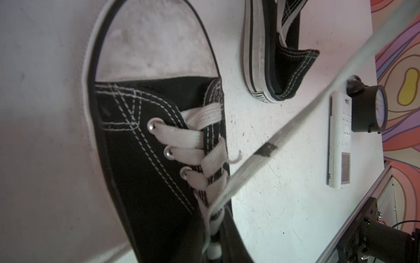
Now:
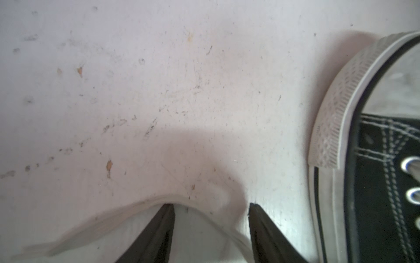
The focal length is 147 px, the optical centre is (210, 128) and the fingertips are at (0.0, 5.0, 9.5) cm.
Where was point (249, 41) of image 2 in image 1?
out of view
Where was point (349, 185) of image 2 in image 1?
[106, 163]
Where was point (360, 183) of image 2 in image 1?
[115, 158]
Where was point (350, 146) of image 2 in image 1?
[95, 122]
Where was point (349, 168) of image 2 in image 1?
[102, 146]
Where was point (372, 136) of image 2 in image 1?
[107, 107]
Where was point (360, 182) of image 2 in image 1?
[114, 157]
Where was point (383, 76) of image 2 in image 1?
[106, 35]
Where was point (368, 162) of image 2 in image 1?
[115, 134]
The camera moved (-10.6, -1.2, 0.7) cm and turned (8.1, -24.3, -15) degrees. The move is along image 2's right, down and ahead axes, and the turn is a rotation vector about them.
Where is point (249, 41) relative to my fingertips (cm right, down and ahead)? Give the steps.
Same point in image 1: out of view, so can't triangulate
Estimated depth ≈ 11.0 cm
Right of the camera ≈ 2.9 cm
Down from the camera ≈ -6.1 cm
From the fingertips = (right, down, depth) - fingertips = (2.9, -6.1, 11.0) - (0.0, 5.0, 9.5) = (2.9, -11.1, 1.5) cm
Between the fingers? no
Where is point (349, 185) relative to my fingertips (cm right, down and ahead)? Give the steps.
Same point in image 1: (106, 163)
Lens distortion: small
With the camera's turn undone = (106, 163) rotated by (-8.1, 24.3, 15) degrees = (173, 160)
Shift in x = 173 - 349 = -176 px
Pixels from centre = 173 - 210 = -37 px
Depth = (focal length × move right - pixels from centre × move ahead) / shift = (147 × (-10.6) - (-37) × 0.7) / (-176) = (-1558.2 - (-25.9)) / (-176) = -1532.3 / (-176) = 8.7 cm
Right of the camera ≈ 8.3 cm
Down from the camera ≈ 3.1 cm
From the fingertips = (right, down, depth) - fingertips = (8.3, 3.1, 8.7) - (0.0, 5.0, 9.5) = (8.3, -1.9, -0.8) cm
Between the fingers? no
